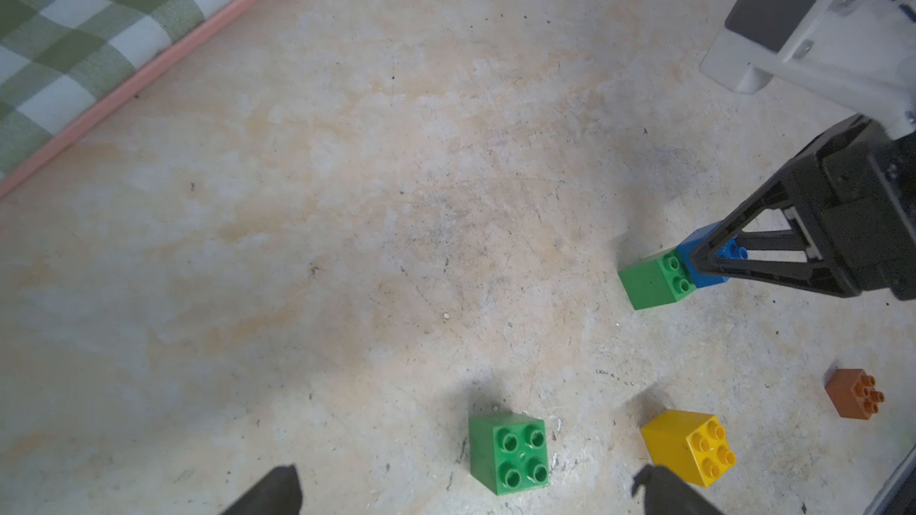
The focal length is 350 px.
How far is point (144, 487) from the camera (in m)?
0.163
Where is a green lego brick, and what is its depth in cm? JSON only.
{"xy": [505, 436], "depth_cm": 18.1}
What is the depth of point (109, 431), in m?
0.163
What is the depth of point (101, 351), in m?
0.168
